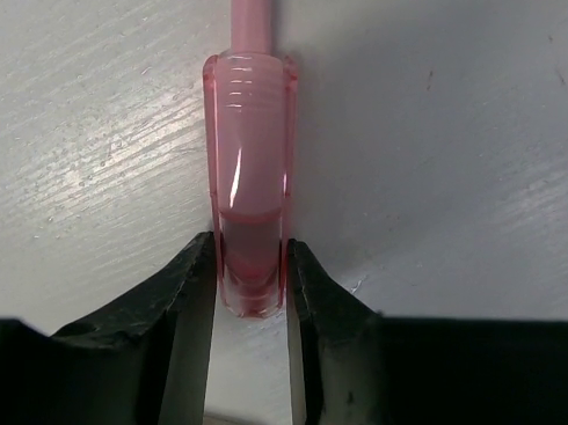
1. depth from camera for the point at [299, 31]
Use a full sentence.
The image puts the point at [299, 31] at a depth of 12.9cm.
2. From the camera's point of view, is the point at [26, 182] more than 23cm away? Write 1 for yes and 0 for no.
0
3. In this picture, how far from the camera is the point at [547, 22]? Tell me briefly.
From the lens, the point at [547, 22] is about 12.8cm away.
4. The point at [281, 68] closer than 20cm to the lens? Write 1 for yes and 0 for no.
1
